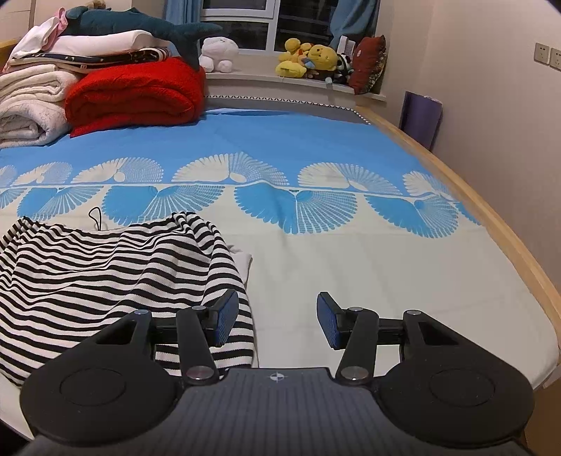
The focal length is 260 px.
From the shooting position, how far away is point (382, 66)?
1.18m

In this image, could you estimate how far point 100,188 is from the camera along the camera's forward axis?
0.49 metres

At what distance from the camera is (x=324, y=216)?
19.39 inches

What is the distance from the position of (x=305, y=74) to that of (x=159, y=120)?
0.90 metres

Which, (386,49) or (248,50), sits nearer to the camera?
(386,49)

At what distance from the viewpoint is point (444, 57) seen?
37.49 inches

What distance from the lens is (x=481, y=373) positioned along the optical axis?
0.147 feet

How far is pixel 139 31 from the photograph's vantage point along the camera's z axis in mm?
689

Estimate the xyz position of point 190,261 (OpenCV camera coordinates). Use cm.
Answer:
(-11.5, 3.6, 33.0)

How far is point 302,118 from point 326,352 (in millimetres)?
981

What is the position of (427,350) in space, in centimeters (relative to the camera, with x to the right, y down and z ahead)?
(4.2, 3.3, 6.0)

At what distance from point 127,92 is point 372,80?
1259 millimetres

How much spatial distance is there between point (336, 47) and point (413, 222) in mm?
1649

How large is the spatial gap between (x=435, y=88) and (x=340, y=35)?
82.4 cm

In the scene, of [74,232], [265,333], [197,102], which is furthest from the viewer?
[197,102]

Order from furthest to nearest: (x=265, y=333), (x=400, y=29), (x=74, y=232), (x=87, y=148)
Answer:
(x=400, y=29) > (x=87, y=148) > (x=74, y=232) > (x=265, y=333)

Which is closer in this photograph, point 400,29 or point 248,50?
point 400,29

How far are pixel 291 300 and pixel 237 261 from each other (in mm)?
99

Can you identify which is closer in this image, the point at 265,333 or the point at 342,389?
the point at 342,389

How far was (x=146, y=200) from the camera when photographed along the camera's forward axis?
47.5 centimetres

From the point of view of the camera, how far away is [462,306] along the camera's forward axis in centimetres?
34.2

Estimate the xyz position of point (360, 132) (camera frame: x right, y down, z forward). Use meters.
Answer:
(0.347, -0.421, 0.996)

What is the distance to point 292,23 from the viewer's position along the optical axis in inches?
66.10
